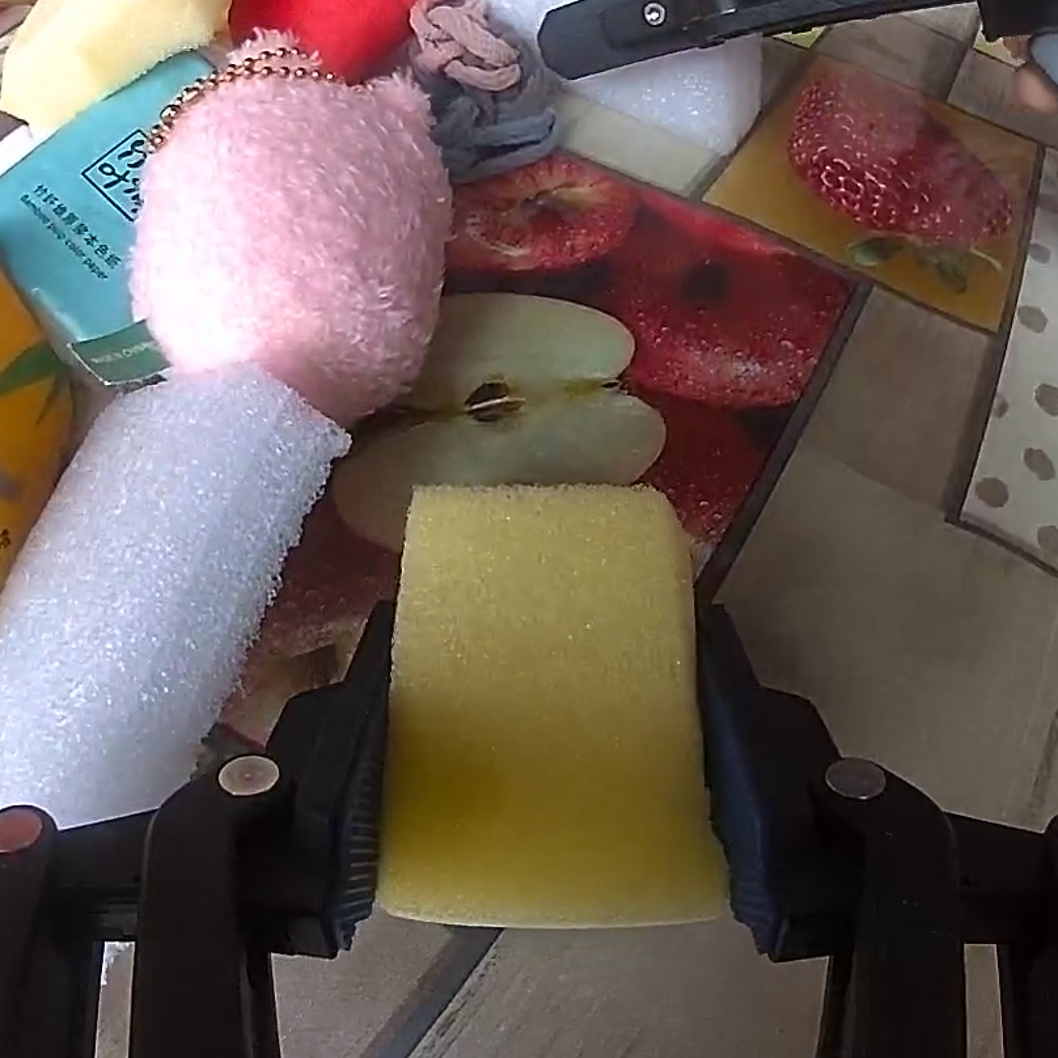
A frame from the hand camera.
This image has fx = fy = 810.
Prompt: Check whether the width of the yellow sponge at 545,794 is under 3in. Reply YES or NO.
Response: YES

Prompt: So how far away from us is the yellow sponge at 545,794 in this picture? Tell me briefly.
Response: The yellow sponge at 545,794 sits 3.4in from the camera.

